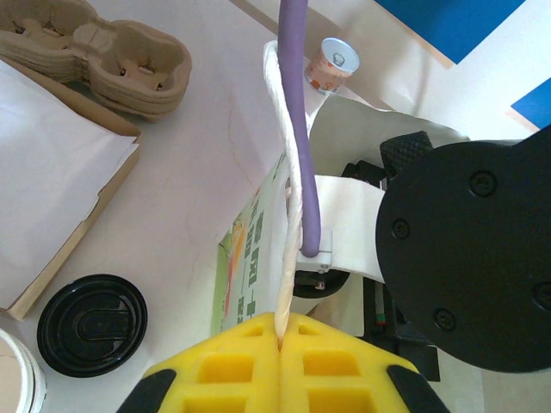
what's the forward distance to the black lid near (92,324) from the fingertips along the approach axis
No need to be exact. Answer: 17 centimeters
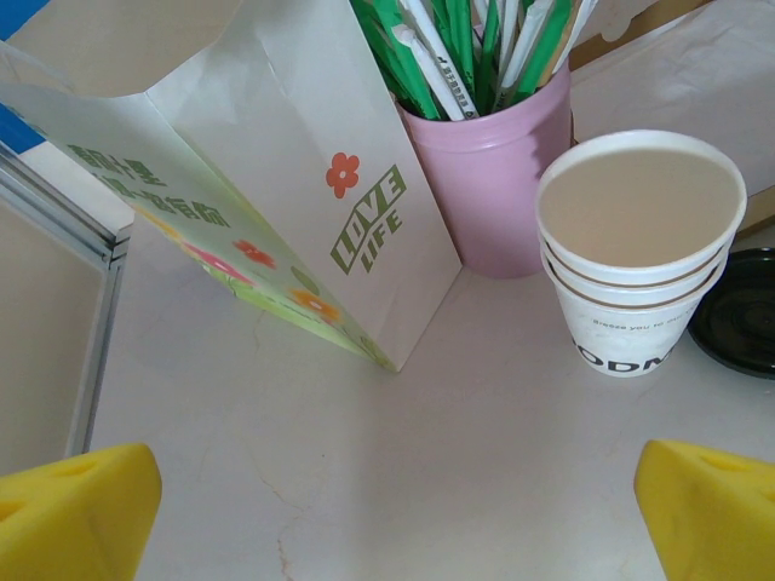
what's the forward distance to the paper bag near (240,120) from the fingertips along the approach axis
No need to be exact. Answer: 14 centimeters
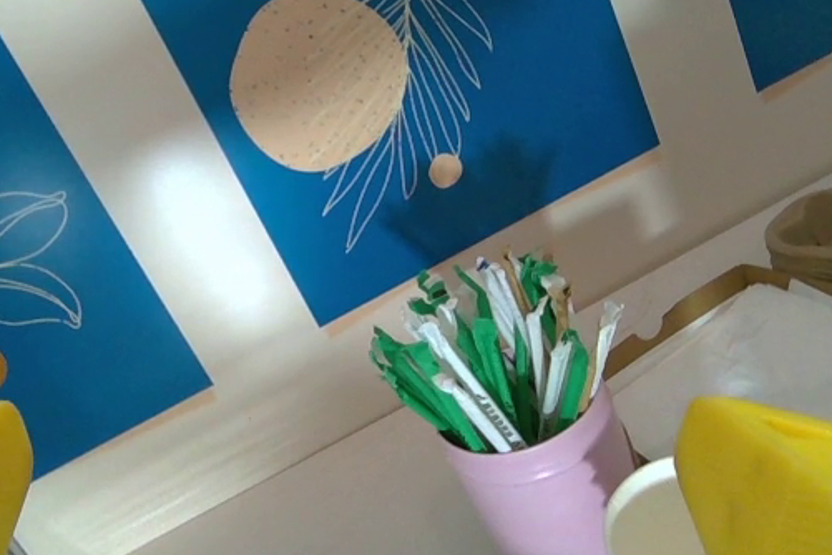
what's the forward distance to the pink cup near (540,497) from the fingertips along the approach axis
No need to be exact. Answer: 19 centimeters
